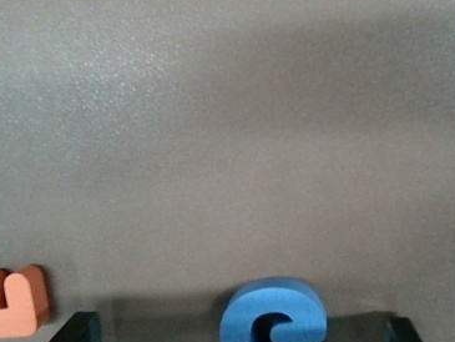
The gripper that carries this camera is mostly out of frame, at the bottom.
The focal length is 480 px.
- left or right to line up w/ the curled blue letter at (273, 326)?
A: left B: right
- B
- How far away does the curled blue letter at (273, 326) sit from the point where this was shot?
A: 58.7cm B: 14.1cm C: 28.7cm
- B
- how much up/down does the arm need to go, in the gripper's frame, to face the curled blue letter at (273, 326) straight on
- Up: 1.5cm
